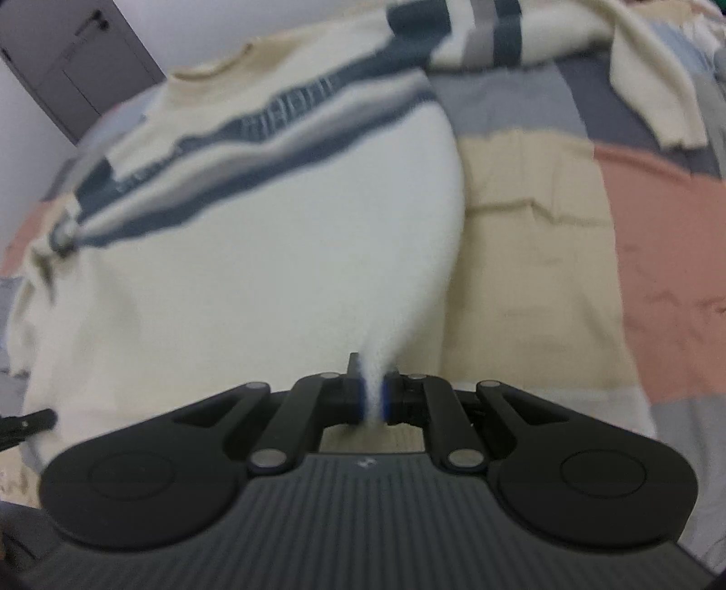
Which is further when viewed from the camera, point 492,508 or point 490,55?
point 490,55

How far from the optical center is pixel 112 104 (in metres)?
1.094

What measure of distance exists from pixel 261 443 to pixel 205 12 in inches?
51.02

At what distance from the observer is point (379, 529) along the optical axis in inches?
1.59

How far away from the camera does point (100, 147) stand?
0.561 m

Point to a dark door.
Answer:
(77, 59)

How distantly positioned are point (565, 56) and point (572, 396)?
36.9 cm

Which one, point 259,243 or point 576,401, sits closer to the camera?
point 576,401

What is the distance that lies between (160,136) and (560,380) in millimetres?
539

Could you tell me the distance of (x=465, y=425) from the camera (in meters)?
0.069

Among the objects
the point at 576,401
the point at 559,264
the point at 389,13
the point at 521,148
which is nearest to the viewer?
the point at 576,401

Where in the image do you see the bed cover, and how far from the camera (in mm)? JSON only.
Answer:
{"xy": [567, 254], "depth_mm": 187}

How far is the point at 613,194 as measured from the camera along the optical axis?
0.202 meters

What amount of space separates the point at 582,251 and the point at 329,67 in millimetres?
322

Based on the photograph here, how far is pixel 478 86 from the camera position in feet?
0.977

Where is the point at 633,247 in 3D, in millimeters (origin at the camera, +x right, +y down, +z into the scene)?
(181, -25, 176)

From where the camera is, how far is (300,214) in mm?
222

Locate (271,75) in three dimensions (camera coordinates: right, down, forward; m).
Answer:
(-0.122, -0.269, 0.367)

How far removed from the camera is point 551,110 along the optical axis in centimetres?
26.1
